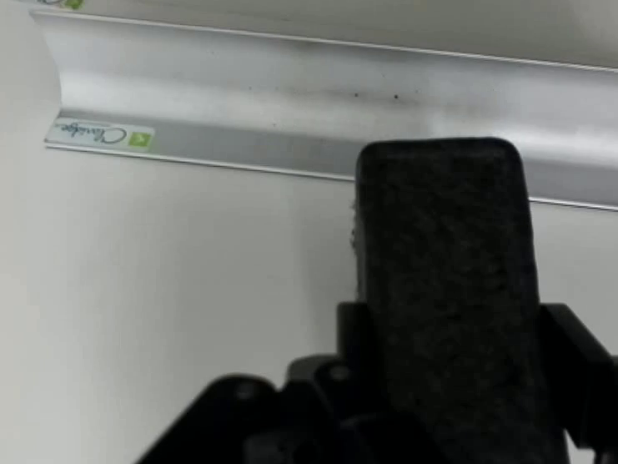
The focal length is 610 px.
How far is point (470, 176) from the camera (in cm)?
18.2
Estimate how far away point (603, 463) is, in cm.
11.7
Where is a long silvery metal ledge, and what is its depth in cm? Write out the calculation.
Location: (250, 98)
Endpoints: (351, 179), (369, 44)
Apparent span = √((369 − 351)² + (179 − 44)²) = 136 px
Real span ≈ 6.1 cm
Depth = focal length × real span ÷ apparent span = 610 × 6.1 ÷ 136 = 27.4 cm
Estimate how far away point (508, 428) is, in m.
0.147
